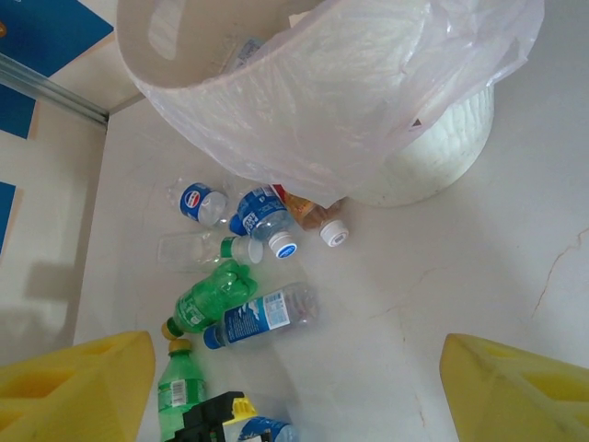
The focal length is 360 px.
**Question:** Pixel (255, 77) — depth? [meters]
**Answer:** 0.175 m.

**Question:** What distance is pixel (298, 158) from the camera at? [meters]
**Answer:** 0.196 m.

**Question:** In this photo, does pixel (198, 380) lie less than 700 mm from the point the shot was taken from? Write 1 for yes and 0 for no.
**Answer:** 1

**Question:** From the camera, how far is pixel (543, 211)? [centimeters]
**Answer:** 34.8 cm.

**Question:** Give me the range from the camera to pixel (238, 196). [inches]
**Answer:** 21.5 in.

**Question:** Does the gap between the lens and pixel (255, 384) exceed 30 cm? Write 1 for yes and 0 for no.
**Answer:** 1

